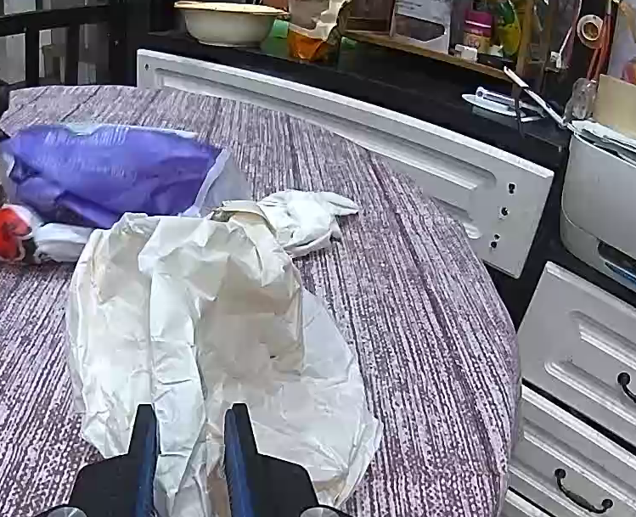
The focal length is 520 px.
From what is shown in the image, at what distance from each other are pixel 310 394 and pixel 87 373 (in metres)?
0.06

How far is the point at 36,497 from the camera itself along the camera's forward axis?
6.00 inches

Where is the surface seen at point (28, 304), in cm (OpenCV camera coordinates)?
(-15.1, 2.3, 24.3)

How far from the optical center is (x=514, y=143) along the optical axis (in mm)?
605

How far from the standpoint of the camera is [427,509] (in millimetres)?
183

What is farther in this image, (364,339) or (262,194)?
(262,194)

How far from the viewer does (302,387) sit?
14.4 centimetres

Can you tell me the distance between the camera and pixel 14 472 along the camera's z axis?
15.8cm

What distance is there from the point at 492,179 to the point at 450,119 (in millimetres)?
94

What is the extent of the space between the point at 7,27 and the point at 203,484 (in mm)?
1517

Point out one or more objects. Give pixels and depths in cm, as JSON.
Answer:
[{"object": "dark railing", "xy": [40, 34], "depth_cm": 128.2}, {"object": "purple bag", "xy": [108, 170], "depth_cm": 26.7}, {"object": "crumpled white plastic bag", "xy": [210, 323], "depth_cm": 13.2}, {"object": "white crumpled wad", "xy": [303, 221], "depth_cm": 33.0}]

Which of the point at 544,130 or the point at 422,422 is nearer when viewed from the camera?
the point at 422,422

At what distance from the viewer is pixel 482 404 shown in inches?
9.33

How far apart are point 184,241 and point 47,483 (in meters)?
0.11

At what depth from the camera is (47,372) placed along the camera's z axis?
8.11 inches

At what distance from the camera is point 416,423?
0.22 metres

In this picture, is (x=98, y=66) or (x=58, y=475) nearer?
(x=58, y=475)

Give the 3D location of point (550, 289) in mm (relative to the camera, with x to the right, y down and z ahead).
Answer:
(304, 34, 628)
